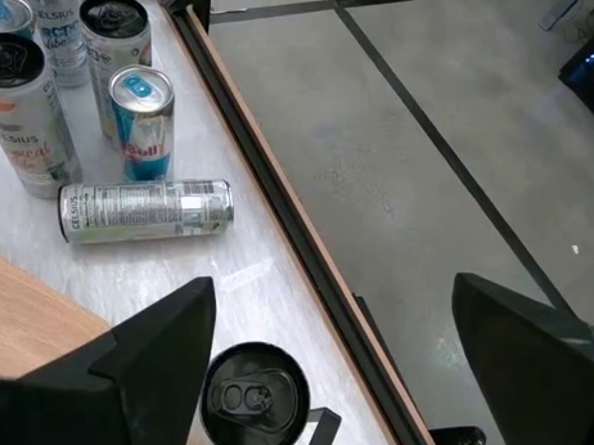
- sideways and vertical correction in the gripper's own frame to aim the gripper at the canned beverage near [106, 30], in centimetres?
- The gripper should go 16.4 centimetres to the left and 9.0 centimetres up.
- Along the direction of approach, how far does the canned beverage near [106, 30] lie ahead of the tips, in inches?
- Roughly 11.0 inches ahead of the tips.
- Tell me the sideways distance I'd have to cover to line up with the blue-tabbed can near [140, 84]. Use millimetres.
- 138 millimetres to the left, roughly.
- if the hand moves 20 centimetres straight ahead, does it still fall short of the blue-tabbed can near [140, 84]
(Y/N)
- Y
